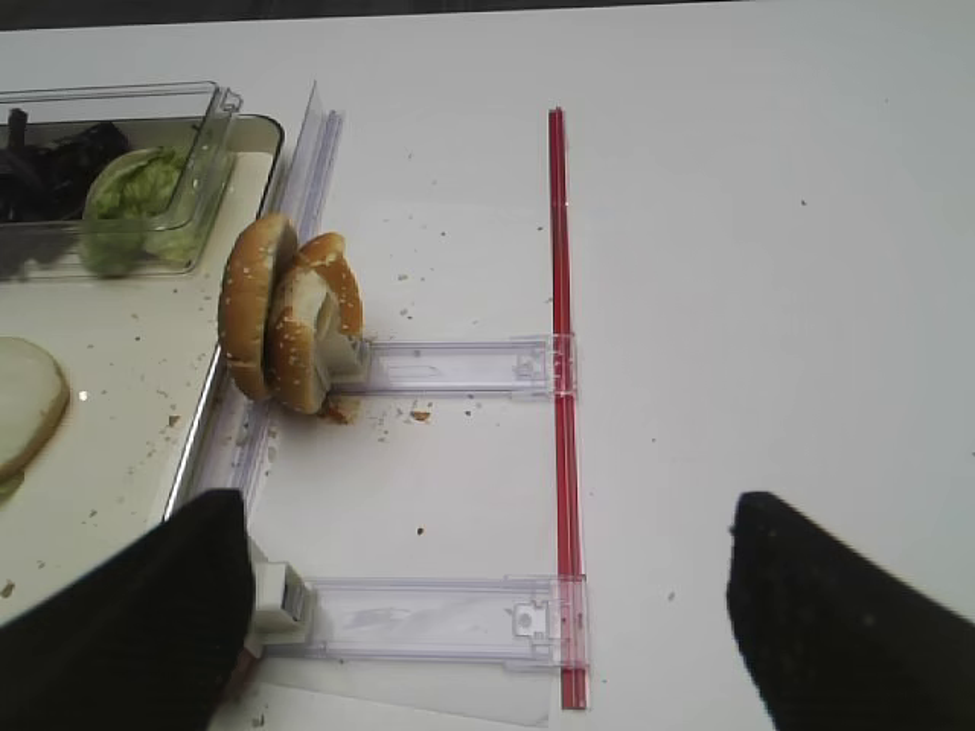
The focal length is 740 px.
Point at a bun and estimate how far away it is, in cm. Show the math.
Position in the image: (265, 247)
Edges: (237, 387), (268, 215)
Size in the image = √((268 - 237)² + (387 - 215)²) = 175 px
Real size ≈ 8.2 cm
Distance = focal length · real size / size in the image = 740 · 8.2 / 175 = 34.7 cm
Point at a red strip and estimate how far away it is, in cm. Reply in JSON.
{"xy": [570, 552], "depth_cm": 34.6}
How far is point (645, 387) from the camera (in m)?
0.398
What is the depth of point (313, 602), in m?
0.333
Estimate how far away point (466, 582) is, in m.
0.340
